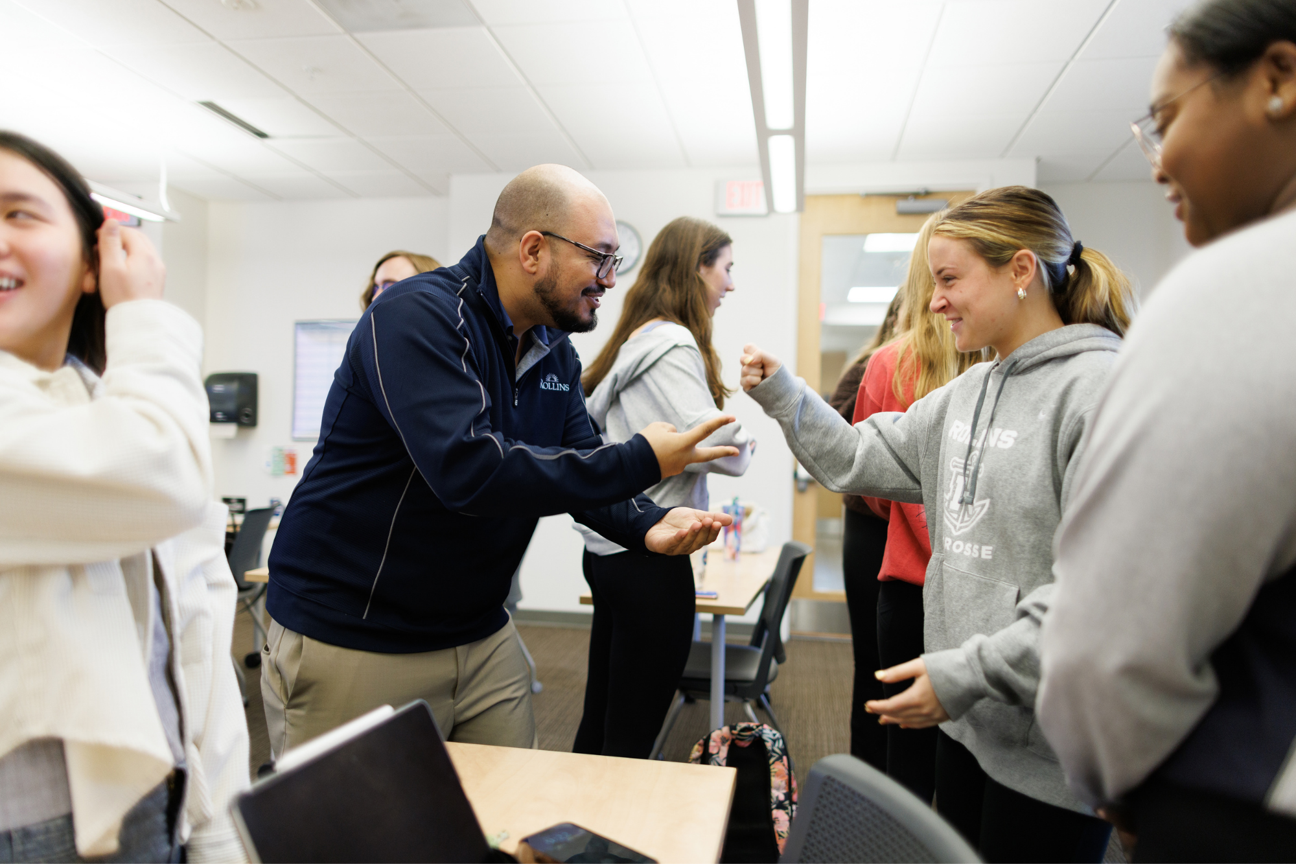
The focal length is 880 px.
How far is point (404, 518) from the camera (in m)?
1.32
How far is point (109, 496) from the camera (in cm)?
80.0
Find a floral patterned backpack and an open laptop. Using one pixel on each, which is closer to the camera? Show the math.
Floral patterned backpack: pixel (753, 789), depth ≈ 171.1 cm
Open laptop: pixel (364, 798), depth ≈ 85.5 cm
Depths: 85.5 < 171.1
Closer to the camera: open laptop
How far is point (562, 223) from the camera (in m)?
1.46
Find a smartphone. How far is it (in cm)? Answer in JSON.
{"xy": [574, 847], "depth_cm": 98.6}
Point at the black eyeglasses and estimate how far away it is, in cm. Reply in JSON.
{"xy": [1151, 129], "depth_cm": 87.7}
